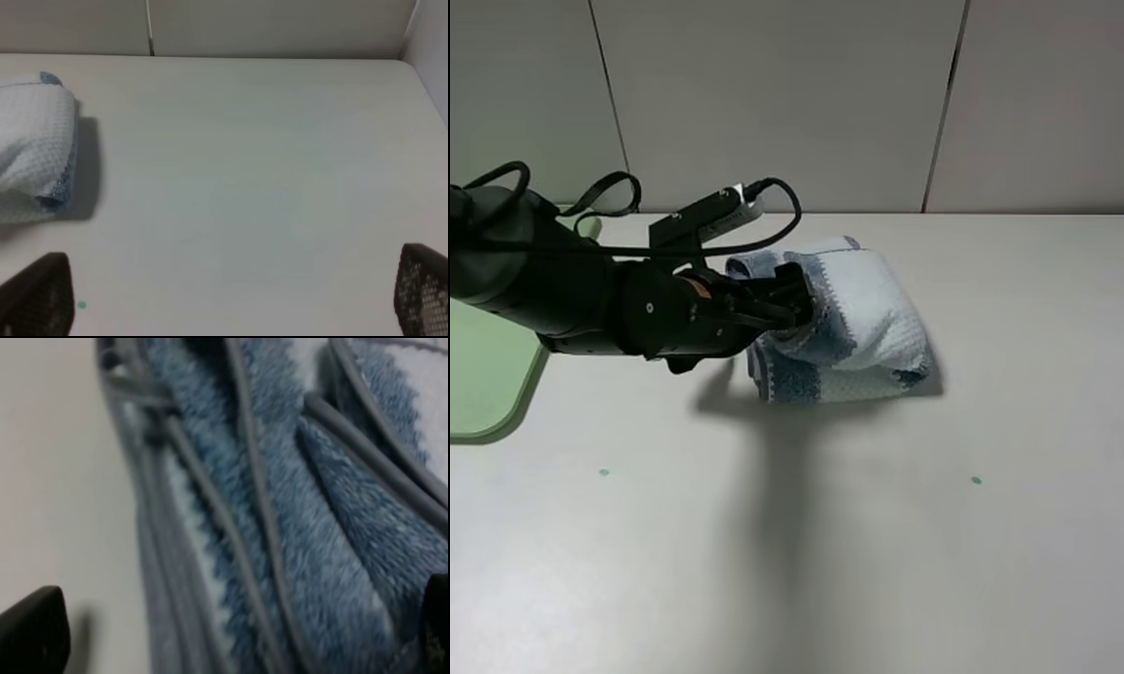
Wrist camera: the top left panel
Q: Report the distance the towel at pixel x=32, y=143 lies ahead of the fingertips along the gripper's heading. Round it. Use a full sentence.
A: Along the tool axis, the towel at pixel x=32, y=143 sits beyond the tool tip by 12 inches.
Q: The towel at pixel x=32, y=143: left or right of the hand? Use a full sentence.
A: For alignment with the towel at pixel x=32, y=143, the direction of travel is left.
